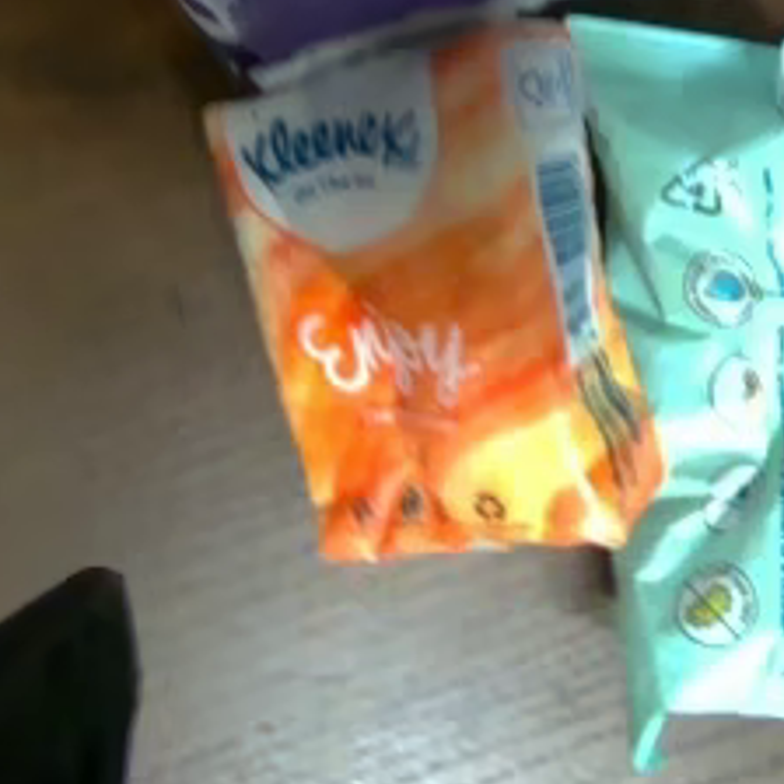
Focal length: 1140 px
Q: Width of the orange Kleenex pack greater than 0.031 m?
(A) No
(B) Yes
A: (B) Yes
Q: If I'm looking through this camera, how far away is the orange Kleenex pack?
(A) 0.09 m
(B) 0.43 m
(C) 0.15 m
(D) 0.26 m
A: (C) 0.15 m
